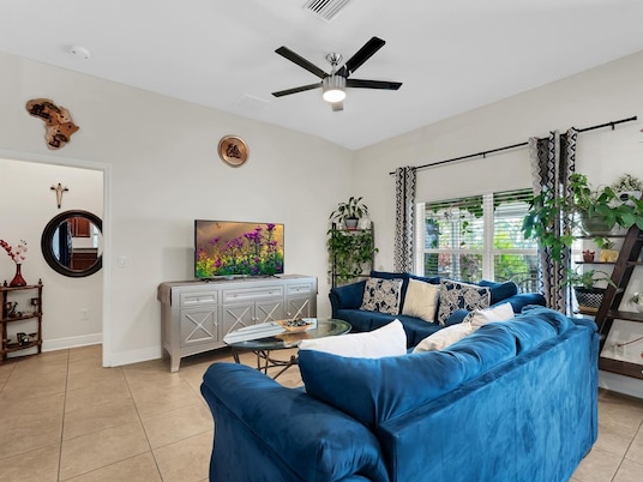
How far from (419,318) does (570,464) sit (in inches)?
75.0

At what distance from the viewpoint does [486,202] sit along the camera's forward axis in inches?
154

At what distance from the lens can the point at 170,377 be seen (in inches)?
128

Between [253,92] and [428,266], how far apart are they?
3122 mm

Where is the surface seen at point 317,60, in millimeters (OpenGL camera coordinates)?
(-37, 1599, -2973)

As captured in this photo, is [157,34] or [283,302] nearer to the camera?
[157,34]

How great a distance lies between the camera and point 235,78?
3.38m

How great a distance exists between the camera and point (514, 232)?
3.70 metres

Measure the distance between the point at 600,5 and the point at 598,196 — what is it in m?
1.51

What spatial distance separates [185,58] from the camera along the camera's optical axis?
303cm

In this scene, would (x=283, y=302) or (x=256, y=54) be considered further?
(x=283, y=302)

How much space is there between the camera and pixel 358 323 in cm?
381

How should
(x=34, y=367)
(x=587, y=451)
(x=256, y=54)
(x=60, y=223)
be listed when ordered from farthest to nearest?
(x=60, y=223), (x=34, y=367), (x=256, y=54), (x=587, y=451)

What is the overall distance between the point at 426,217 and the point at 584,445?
3.09 m

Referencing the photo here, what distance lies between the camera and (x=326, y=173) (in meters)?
5.26

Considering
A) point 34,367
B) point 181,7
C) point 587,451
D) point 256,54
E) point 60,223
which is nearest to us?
point 587,451

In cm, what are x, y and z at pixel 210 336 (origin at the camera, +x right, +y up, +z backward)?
(-118, -102, -356)

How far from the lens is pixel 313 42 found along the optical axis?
2.72 m

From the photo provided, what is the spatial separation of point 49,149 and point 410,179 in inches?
160

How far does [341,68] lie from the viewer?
8.89ft

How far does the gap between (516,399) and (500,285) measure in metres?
2.15

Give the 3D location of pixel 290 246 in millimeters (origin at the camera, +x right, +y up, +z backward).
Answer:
(-440, -81, -4819)

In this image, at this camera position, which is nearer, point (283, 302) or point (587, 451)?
point (587, 451)
